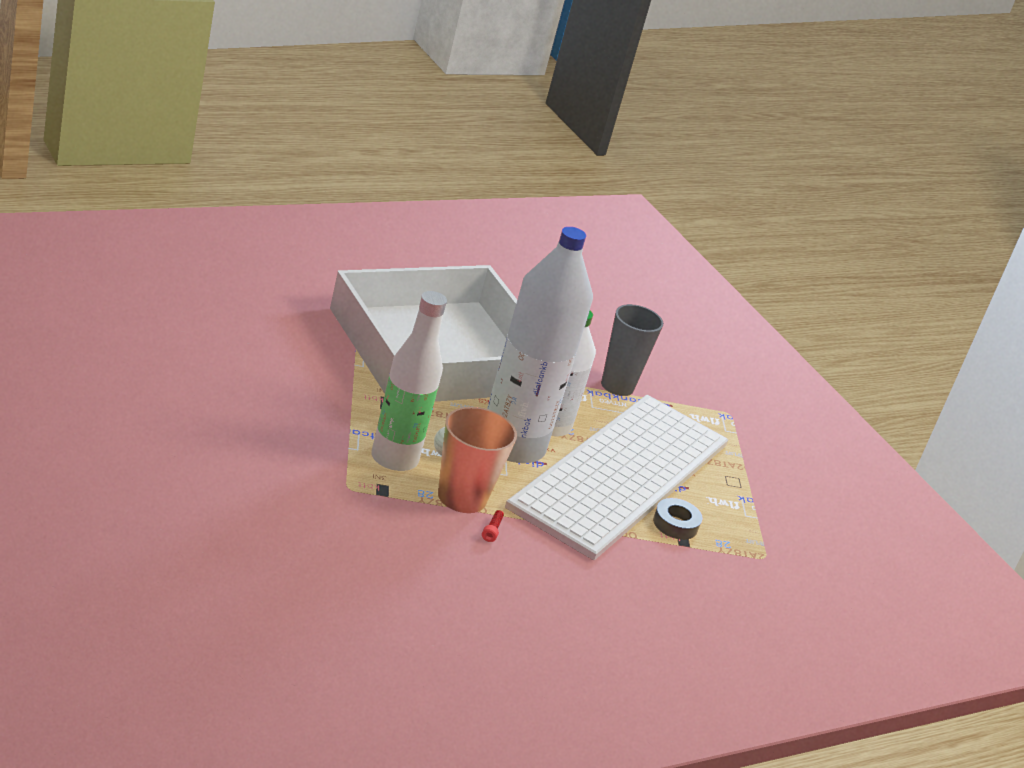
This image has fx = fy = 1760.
| foreground pick, the bottle at (x=411, y=390) vs the bin at (x=461, y=328) | the bottle |
| the spot at pixel (x=635, y=363) vs the cup at (x=473, y=457) closest | the cup at (x=473, y=457) |
| depth difference (the spot at pixel (x=229, y=56) farther than the spot at pixel (x=774, y=689)) | 2.94 meters |
| the spot at pixel (x=414, y=463) depth | 2.15 meters |
| greater camera distance (the spot at pixel (x=613, y=79), the spot at pixel (x=464, y=506)) | the spot at pixel (x=613, y=79) |
| the spot at pixel (x=492, y=482) depth from viewpoint | 2.09 meters |
